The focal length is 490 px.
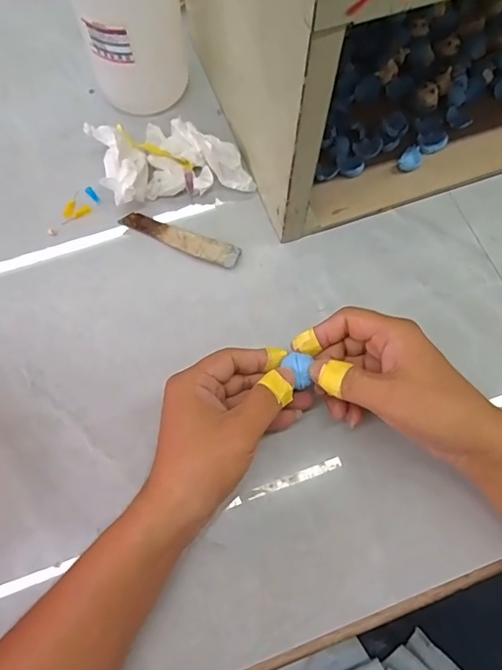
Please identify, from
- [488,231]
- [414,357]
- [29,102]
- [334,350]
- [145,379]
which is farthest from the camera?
[29,102]

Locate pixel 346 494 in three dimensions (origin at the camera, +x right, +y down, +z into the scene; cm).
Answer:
(7.4, 12.4, 37.6)

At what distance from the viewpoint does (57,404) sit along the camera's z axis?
0.401 m

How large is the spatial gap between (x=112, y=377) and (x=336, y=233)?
0.788 ft

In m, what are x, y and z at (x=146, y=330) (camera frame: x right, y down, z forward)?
(-0.091, -0.004, 0.425)

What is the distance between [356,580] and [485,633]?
0.210m

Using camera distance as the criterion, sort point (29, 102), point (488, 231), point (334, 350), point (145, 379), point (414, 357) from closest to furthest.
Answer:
point (414, 357), point (334, 350), point (145, 379), point (488, 231), point (29, 102)

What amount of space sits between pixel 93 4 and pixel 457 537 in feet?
1.670

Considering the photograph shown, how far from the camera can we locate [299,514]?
374 millimetres

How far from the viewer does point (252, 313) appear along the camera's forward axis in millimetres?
432

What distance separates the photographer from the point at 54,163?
47.8cm

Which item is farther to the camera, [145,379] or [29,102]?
[29,102]

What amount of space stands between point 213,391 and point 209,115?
31.9 centimetres

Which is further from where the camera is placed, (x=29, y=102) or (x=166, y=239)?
(x=29, y=102)

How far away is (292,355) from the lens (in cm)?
36.0

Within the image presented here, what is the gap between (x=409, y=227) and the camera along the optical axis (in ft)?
1.510

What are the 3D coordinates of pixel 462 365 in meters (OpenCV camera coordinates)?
(0.183, 0.027, 0.421)

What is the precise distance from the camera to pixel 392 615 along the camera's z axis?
13.95 inches

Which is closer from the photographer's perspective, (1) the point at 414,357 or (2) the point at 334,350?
(1) the point at 414,357

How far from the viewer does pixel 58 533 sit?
1.203 ft

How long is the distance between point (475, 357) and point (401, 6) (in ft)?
0.905

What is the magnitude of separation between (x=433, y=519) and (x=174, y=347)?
248 millimetres

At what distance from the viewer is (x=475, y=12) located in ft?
1.676
